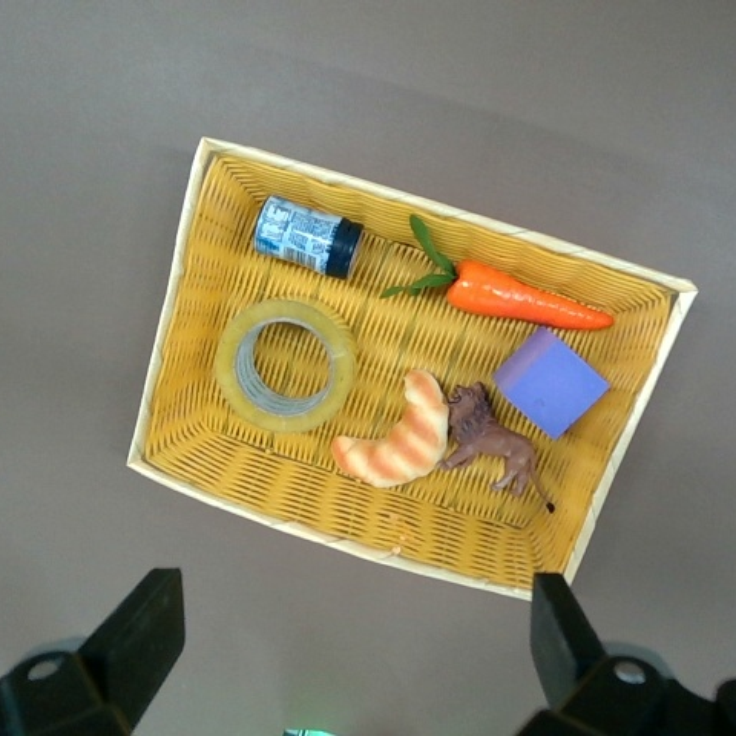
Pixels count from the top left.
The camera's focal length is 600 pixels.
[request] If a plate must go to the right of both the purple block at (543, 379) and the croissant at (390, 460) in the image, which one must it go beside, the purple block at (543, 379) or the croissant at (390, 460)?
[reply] the purple block
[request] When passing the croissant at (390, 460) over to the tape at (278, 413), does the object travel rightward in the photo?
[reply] no
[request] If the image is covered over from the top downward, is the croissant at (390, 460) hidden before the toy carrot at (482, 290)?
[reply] no
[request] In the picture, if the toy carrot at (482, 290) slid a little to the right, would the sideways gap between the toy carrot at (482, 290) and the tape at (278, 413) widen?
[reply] yes
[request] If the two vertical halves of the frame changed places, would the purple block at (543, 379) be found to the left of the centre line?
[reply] yes
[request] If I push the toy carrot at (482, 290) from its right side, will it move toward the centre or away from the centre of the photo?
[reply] toward the centre
